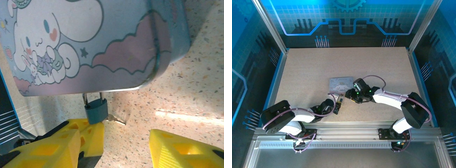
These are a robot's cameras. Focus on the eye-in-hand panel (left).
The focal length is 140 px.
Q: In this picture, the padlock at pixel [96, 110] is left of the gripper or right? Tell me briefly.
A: The padlock at pixel [96, 110] lies to the gripper's left.
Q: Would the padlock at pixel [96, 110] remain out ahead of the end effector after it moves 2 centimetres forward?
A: Yep.
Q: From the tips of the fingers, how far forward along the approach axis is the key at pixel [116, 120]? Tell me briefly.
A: The approach depth from the fingertips to the key at pixel [116, 120] is about 2.9 inches.
